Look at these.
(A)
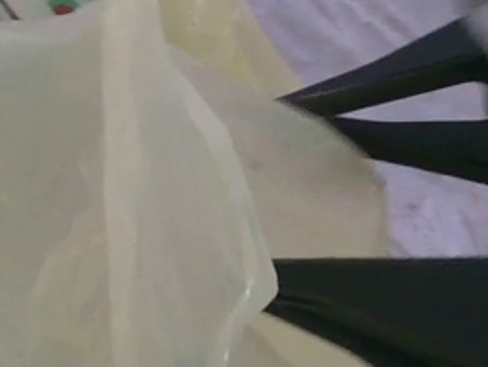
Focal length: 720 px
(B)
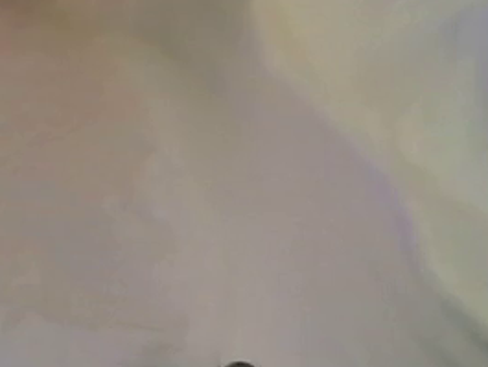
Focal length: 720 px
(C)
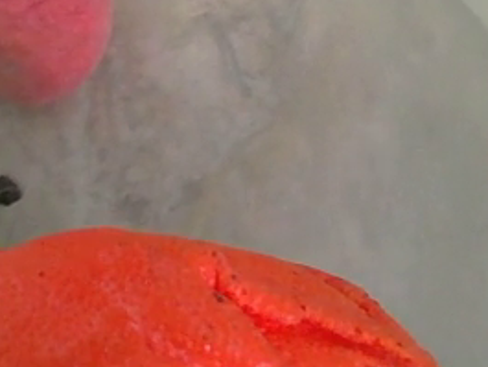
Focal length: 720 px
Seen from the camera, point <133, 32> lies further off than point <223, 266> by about 3.6in.
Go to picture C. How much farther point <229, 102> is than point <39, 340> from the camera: 3.9in.
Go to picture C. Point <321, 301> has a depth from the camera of 3.2in.
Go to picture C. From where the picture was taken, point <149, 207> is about 6.2in away.
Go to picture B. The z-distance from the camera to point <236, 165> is 12.2in.
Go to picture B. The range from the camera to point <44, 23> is 10.3in.
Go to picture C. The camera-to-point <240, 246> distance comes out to 6.2in.
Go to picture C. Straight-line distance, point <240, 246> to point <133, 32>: 2.2in.
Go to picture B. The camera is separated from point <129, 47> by 11.3in.
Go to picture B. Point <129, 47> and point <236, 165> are 2.6in apart.
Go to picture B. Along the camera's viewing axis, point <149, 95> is 11.3in out.
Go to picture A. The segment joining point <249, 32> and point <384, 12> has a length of 6.0in.
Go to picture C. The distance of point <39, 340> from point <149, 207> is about 3.5in.
